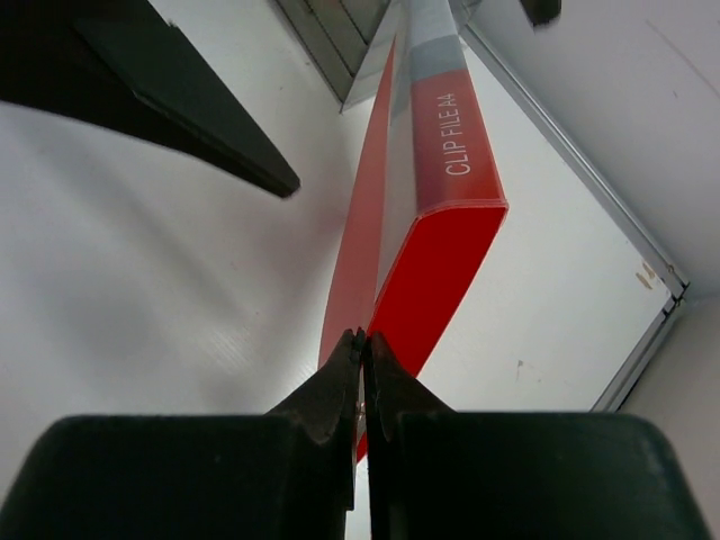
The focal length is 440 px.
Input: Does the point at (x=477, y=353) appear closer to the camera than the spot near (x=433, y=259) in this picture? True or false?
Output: False.
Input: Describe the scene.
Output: Dark gripper fingers are at or around a red and white file labelled "CLIP FILE A4". Behind it is a pale, smooth surface with a few scuffs and a metallic edge, and a grey object sits near the top. Another dark gripper-like part reaches in from the upper left.
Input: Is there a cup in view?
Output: No, there isn't.
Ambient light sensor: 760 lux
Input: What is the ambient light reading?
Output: The ambient light reading is 760 lux.
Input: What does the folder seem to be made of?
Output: Plastic or coated card
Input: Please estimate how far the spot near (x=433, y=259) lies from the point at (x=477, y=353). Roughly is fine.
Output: Around 399 mm.
